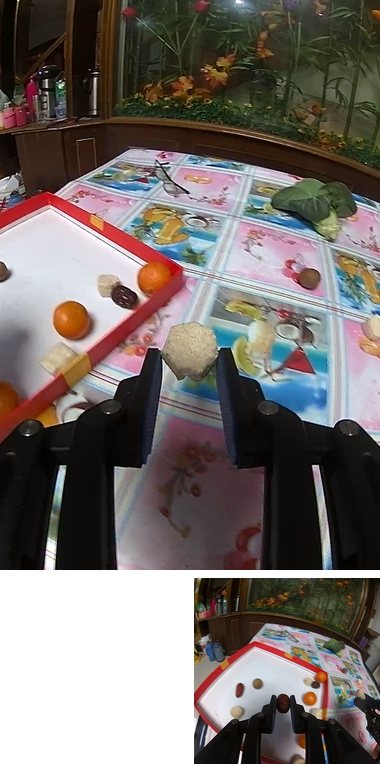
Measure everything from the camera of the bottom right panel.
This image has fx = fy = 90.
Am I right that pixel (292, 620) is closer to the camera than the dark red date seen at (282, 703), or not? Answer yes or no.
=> no
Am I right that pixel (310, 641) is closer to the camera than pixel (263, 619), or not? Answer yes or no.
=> yes
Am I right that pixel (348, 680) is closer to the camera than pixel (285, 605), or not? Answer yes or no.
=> yes
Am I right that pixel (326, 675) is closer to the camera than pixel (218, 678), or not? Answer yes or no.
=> no
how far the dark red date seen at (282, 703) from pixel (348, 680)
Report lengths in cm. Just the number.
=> 31.4
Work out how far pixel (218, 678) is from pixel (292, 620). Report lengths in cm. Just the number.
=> 112.6
